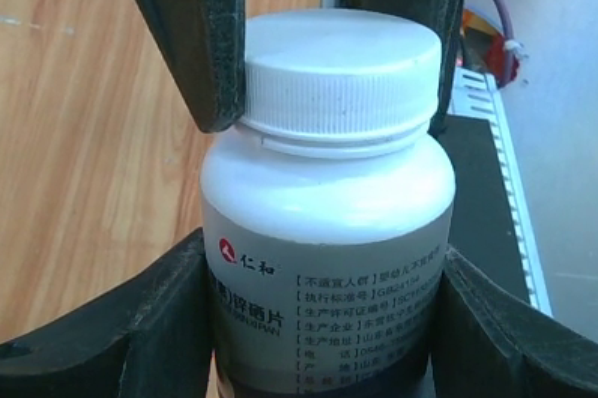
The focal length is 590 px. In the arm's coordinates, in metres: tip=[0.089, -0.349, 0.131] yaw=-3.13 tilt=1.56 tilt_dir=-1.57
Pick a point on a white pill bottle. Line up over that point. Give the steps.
White pill bottle: at (329, 182)
Where the gripper would land: (324, 249)
Gap right in the picture: about -0.013 m
Gap up in the picture: about -0.021 m (as if seen from straight overhead; perspective puts the point's pixel above the landing spot)
Picture right, in the arm's axes = (cos(yaw), sin(yaw)) = (cos(-3.13), sin(-3.13)) = (-1.000, -0.012)
Picture up, in the arm's axes = (-sin(yaw), cos(yaw)) = (0.012, -1.000)
Move = gap right * picture right + gap up * picture up = -0.013 * (-1.000, -0.012) + (-0.021) * (0.012, -1.000) = (0.013, 0.021) m
New position = tip + move = (0.089, -0.349) + (0.013, 0.021) = (0.102, -0.328) m
Distance to move = sqrt(0.013^2 + 0.021^2) = 0.025 m
Lined up before the move (within 0.02 m)? 0.025 >= 0.02, so no
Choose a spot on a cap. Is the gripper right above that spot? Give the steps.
Cap: at (334, 74)
Where the gripper would land: (324, 249)
Gap right in the picture: about -0.016 m
Gap up in the picture: about -0.012 m (as if seen from straight overhead; perspective puts the point's pixel above the landing spot)
Picture right, in the arm's axes = (cos(yaw), sin(yaw)) = (cos(-3.13), sin(-3.13)) = (-1.000, -0.012)
Picture up, in the arm's axes = (-sin(yaw), cos(yaw)) = (0.012, -1.000)
Move = gap right * picture right + gap up * picture up = -0.016 * (-1.000, -0.012) + (-0.012) * (0.012, -1.000) = (0.016, 0.012) m
New position = tip + move = (0.089, -0.349) + (0.016, 0.012) = (0.105, -0.337) m
Distance to move = sqrt(0.016^2 + 0.012^2) = 0.02000 m
Lined up (within 0.02 m)? 0.02000 >= 0.02, so no
